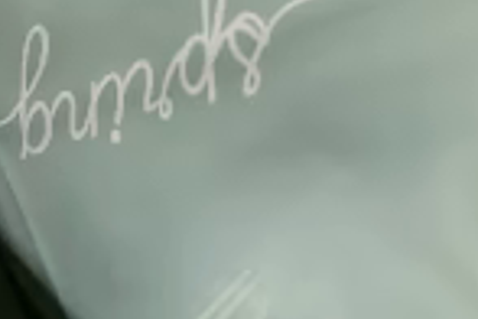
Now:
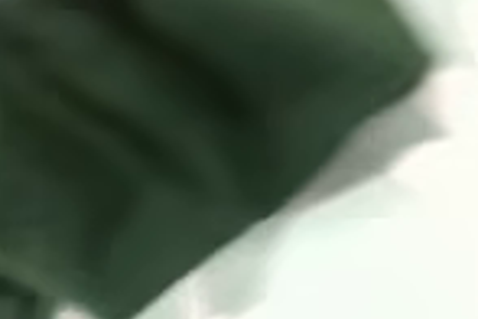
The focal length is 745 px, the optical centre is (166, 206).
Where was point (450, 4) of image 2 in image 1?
out of view
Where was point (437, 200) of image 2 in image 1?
out of view
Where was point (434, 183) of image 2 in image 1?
out of view
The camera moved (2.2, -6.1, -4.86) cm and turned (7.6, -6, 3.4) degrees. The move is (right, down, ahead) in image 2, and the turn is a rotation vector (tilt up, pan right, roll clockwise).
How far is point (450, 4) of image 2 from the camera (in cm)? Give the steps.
In image 1: out of view, so can't triangulate
Estimated depth: about 19.8 cm
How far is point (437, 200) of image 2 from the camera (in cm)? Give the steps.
In image 1: out of view, so can't triangulate
Estimated depth: about 21.2 cm
